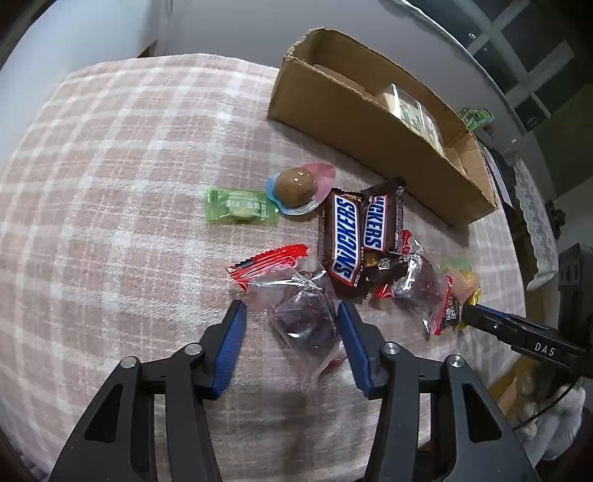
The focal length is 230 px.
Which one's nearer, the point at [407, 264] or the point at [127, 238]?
the point at [127, 238]
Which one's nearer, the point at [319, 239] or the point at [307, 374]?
the point at [307, 374]
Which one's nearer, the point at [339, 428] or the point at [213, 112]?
the point at [339, 428]
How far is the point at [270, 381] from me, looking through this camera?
11.5 centimetres
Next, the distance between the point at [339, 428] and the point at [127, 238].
18.5 centimetres
